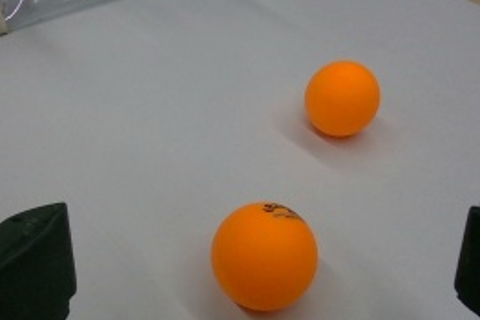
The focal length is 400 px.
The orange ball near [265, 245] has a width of 37 mm.
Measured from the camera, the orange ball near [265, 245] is 133 mm away.
